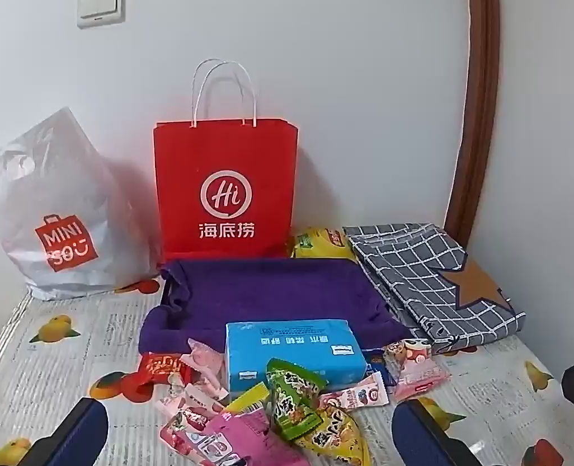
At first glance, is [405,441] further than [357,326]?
No

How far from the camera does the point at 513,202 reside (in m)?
0.660

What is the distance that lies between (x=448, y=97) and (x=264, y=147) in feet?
1.594

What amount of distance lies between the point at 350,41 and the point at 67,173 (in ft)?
1.838

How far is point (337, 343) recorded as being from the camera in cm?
38.0

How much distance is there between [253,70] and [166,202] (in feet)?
0.956

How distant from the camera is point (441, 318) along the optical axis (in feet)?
1.611

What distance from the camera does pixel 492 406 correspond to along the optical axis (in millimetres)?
359

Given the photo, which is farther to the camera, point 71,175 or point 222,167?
point 222,167

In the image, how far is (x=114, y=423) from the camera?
0.298m

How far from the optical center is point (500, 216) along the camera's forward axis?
702mm

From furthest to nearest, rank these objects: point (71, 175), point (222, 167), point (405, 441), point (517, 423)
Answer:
point (222, 167), point (71, 175), point (517, 423), point (405, 441)

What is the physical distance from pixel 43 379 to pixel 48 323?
12.6cm

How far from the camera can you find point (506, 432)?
1.041 ft

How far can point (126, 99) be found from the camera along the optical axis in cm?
54.7

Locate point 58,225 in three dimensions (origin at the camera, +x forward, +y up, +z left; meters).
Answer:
(0.456, 0.029, 0.354)

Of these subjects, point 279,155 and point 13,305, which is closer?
point 279,155

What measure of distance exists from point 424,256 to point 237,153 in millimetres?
425

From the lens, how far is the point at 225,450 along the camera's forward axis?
0.775 feet

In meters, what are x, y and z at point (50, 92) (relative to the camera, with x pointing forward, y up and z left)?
(0.491, 0.289, 0.418)

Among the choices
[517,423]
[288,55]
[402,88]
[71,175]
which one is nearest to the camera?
[517,423]

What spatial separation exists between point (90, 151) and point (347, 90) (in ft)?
1.588

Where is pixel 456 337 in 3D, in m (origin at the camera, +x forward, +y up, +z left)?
(0.452, -0.142, -0.257)
